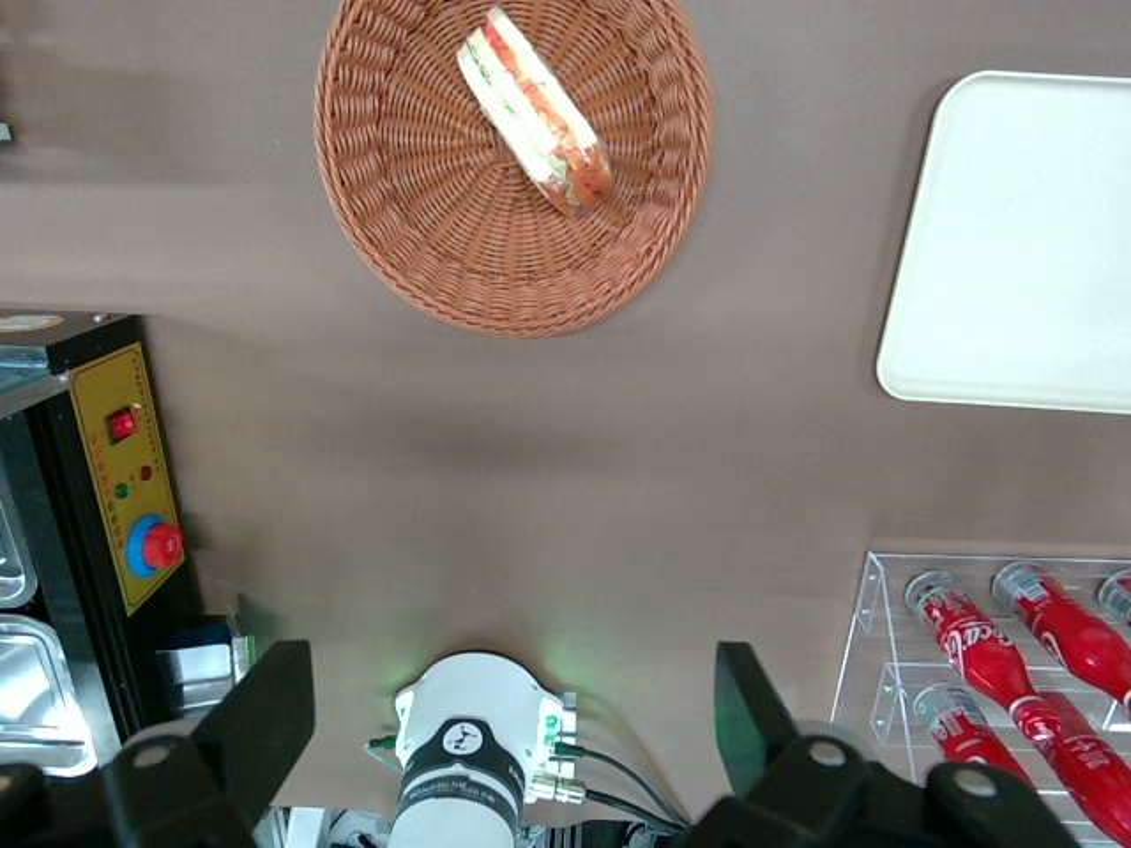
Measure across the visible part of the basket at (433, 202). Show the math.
Actual span ≈ 29.0 cm
Edges: (320, 168), (705, 168)
Span in pixels = 705 - 320 = 385 px
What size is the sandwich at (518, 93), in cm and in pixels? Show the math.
Actual span ≈ 14.3 cm
Edges: (473, 31), (596, 202)
Span in pixels = √((596 - 473)² + (202 - 31)²) = 211 px
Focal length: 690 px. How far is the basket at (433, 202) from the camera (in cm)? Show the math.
Depth = focal length × actual span / span in pixels = 690 × 29.0 / 385 = 52.0 cm
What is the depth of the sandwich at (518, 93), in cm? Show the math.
Depth = focal length × actual span / span in pixels = 690 × 14.3 / 211 = 46.8 cm
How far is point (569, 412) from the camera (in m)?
0.640
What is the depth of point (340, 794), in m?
0.840
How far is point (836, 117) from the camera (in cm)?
53.9
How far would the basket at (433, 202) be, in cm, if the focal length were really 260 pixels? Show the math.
Depth = focal length × actual span / span in pixels = 260 × 29.0 / 385 = 19.6 cm
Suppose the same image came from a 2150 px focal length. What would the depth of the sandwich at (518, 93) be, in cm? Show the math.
Depth = focal length × actual span / span in pixels = 2150 × 14.3 / 211 = 145.7 cm
